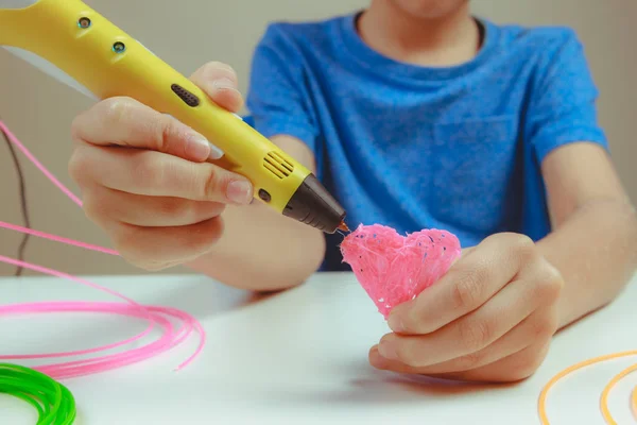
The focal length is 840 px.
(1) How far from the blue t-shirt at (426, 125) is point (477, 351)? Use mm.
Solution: The blue t-shirt at (426, 125) lies at a distance from point (477, 351) of about 369 millimeters.
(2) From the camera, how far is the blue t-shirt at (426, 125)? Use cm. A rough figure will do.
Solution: The depth of the blue t-shirt at (426, 125) is 80 centimeters.
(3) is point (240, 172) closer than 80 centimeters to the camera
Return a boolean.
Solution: true
